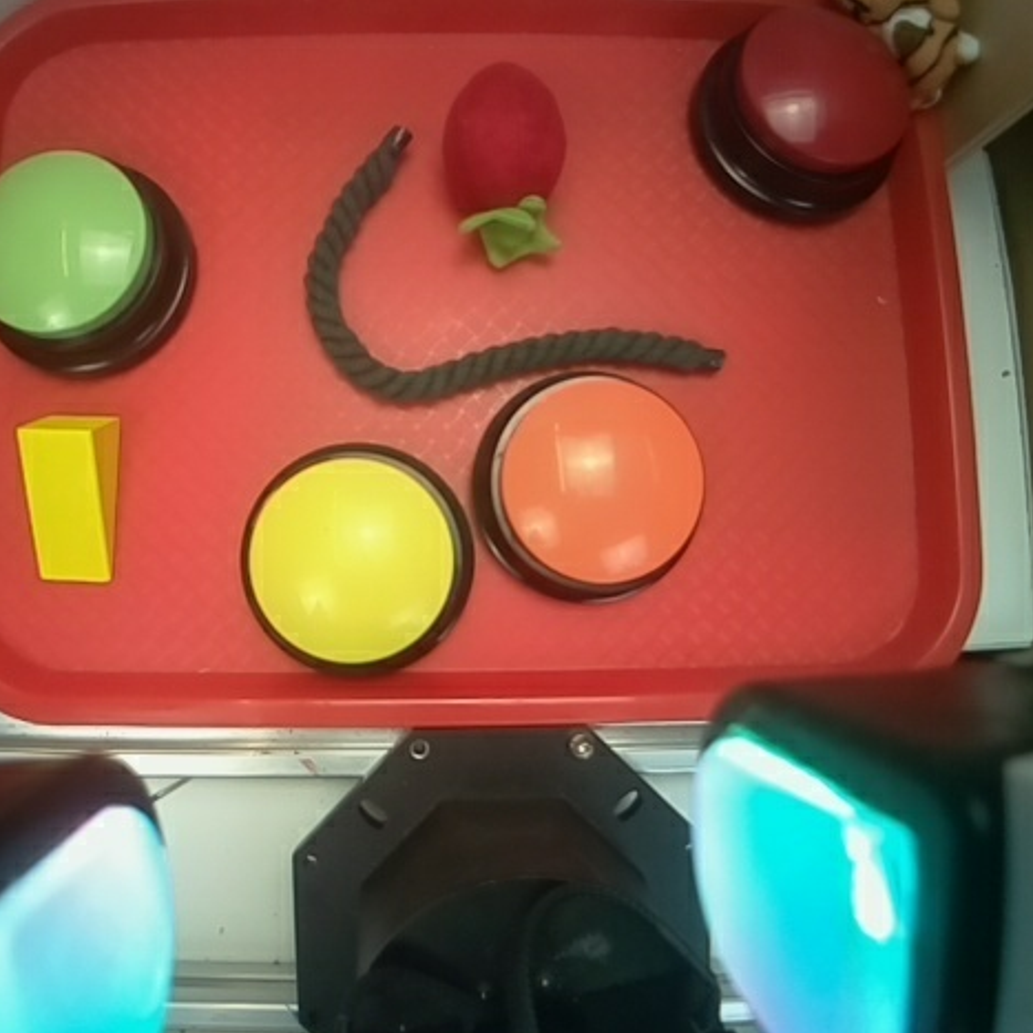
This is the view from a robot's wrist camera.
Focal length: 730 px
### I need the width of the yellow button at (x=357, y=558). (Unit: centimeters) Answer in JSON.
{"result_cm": 7.9}

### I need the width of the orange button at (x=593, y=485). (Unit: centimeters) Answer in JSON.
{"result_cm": 7.9}

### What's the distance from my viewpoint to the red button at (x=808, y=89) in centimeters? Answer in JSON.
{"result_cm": 26.0}

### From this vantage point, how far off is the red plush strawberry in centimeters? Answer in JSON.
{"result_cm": 25.1}

